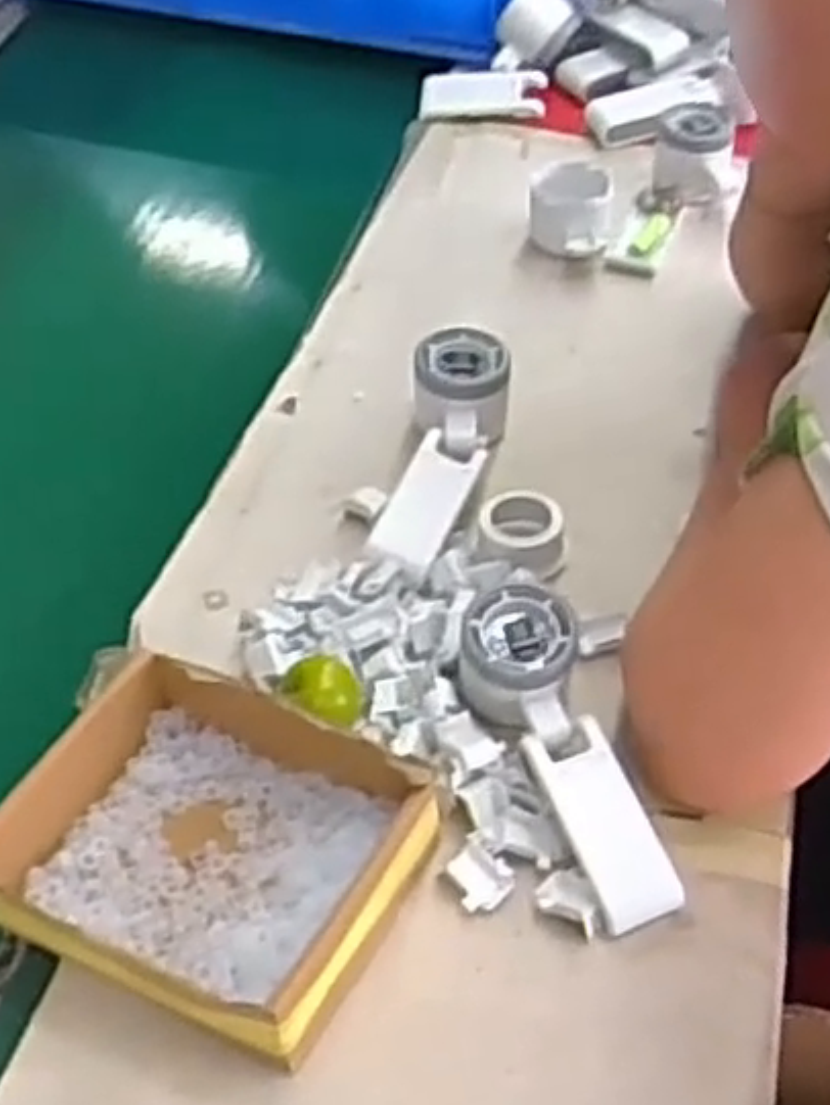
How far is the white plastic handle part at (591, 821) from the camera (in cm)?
61.7
